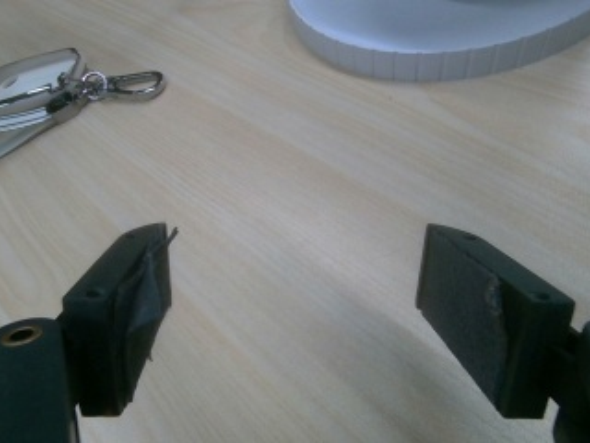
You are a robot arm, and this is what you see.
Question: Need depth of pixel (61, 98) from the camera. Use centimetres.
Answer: 22.9 cm

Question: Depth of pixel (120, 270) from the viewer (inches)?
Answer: 2.8 in

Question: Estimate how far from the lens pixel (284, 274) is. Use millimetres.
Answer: 155 mm

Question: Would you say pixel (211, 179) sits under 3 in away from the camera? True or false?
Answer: false

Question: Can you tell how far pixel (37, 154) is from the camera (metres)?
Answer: 0.221 m

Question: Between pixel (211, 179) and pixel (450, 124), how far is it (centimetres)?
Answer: 10.7 cm

